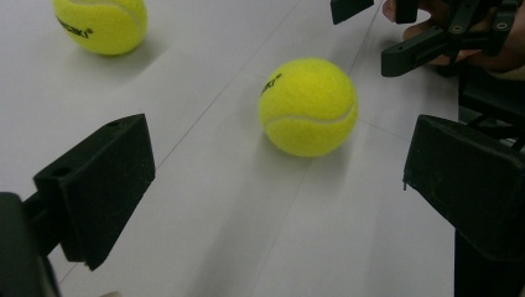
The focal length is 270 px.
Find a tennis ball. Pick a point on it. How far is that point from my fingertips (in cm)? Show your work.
Where the fingertips would meet: pixel (274, 136), depth ≈ 10.8 cm
Tennis ball: pixel (308, 97), depth ≈ 15.6 cm
Forward = object depth − fingertip depth = 15.6 − 10.8 = 4.8 cm
Right of the fingertips ≈ 2.2 cm
Down from the fingertips ≈ -2.5 cm
Straight-line distance = √(forward² + right² + down²) = √(4.8² + 2.2² + (-2.5)²) = 5.8 cm
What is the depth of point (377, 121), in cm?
23.6
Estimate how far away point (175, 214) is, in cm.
16.6
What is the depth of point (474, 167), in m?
0.068
